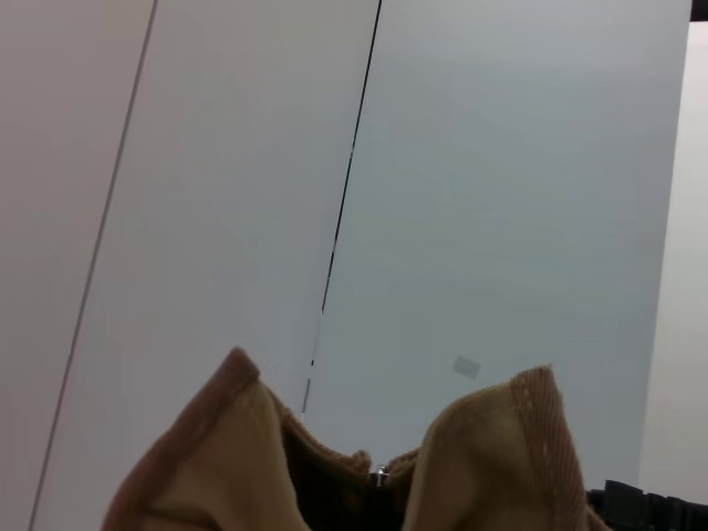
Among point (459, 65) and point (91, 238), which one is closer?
point (91, 238)

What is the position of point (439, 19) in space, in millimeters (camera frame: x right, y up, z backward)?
(121, 326, -886)

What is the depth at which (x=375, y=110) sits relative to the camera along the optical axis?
88.7 cm

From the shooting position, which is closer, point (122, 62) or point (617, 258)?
point (122, 62)

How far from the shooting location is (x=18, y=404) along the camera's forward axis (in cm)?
45.9

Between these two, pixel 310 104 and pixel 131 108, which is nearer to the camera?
pixel 131 108

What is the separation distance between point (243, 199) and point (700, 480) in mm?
1164

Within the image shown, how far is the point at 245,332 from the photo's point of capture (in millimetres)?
697

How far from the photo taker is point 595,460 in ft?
2.36

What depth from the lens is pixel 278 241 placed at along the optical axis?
736 mm

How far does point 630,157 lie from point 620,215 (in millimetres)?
69

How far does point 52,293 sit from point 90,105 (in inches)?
5.35

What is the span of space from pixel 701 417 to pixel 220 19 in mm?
1241

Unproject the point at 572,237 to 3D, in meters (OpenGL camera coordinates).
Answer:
(0.258, 0.036, -0.776)

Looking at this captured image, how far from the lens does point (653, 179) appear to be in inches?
30.00

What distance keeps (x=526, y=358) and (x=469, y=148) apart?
0.874ft

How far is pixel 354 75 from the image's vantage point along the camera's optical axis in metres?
0.86

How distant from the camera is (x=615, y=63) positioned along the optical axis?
31.63 inches

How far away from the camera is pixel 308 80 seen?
755 mm

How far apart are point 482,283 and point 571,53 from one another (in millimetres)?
301

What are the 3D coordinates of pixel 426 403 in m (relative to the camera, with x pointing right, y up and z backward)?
(0.093, -0.158, -0.788)
